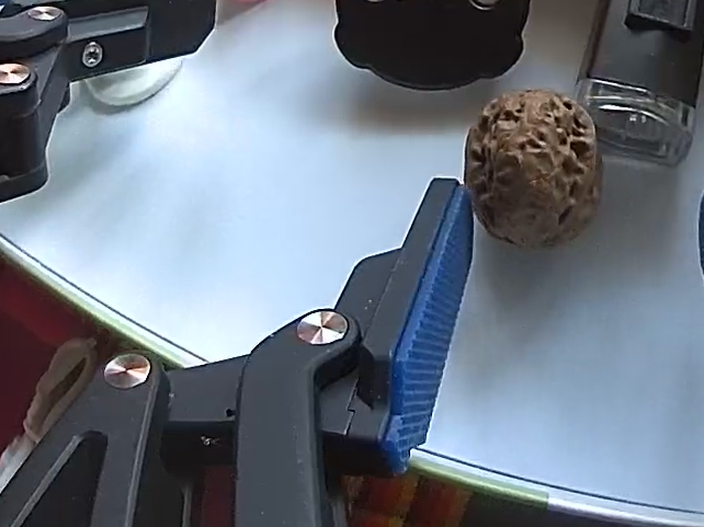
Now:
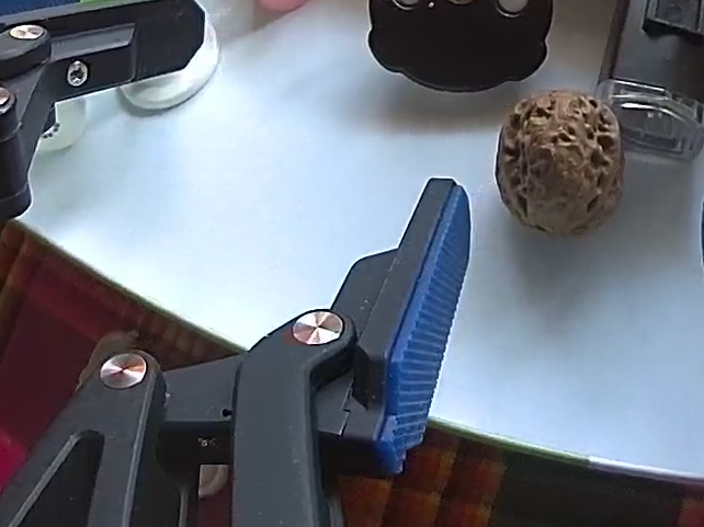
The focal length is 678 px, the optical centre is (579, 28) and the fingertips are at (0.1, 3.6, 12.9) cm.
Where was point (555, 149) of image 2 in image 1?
[523, 156]
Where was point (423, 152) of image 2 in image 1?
[391, 154]
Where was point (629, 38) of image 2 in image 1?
[611, 33]
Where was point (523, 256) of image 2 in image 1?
[494, 270]
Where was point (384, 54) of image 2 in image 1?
[350, 49]
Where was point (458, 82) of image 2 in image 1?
[429, 79]
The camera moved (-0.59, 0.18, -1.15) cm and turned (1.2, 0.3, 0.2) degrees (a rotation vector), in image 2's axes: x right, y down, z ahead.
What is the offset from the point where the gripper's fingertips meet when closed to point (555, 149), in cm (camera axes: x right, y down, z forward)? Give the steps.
Match in image 1: (523, 156)
Lens distortion: small
With the camera's turn undone = (523, 156) rotated by (-1.2, -0.3, -0.2) degrees = (520, 171)
Parallax in x = 520 - 555 = -35 px
Pixels from centre = 520 - 579 = -59 px
Depth = (focal length * move right - pixels from centre * move ahead) / parallax = (678 * (-0.59) - (-59) * (-1.15)) / (-35) = (-400.02 - 67.85) / (-35) = -467.87 / (-35) = 13.4 cm
Right of the camera = (x - centre x) * depth / focal length = (555 - 579) * 13.4 / 678 = -0.5 cm
Down from the camera = (y - centre y) * depth / focal length = (149 - 28) * 13.4 / 678 = 2.4 cm
Offset = (right, down, depth) - fingertips = (-0.5, 2.4, 13.4) - (0.1, 3.6, 12.9) = (-0.6, -1.2, 0.5) cm
Between the fingers? maybe
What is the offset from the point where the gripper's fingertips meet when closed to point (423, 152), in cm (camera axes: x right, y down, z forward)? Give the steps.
Match in image 1: (391, 154)
Lens distortion: too large to triangulate
Estimated depth: about 15.8 cm
Right of the camera = (x - centre x) * depth / focal length = (423 - 579) * 15.8 / 678 = -3.6 cm
Down from the camera = (y - centre y) * depth / focal length = (152 - 28) * 15.8 / 678 = 2.9 cm
Offset = (right, down, depth) - fingertips = (-3.6, 2.9, 15.8) - (0.1, 3.6, 12.9) = (-3.7, -0.7, 2.9) cm
Between the fingers? no
